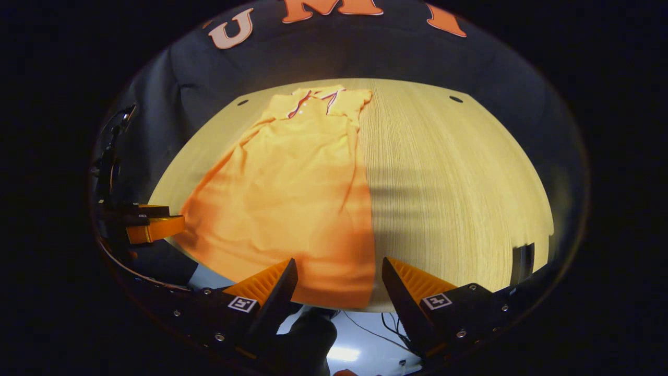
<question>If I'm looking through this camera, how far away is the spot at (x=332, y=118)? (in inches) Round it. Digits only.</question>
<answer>11</answer>
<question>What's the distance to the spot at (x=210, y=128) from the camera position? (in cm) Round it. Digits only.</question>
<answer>43</answer>
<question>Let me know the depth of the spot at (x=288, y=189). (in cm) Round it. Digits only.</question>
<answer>20</answer>
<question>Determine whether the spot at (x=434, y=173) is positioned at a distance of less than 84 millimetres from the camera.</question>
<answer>no</answer>
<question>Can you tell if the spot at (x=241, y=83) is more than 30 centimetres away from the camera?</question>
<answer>yes</answer>
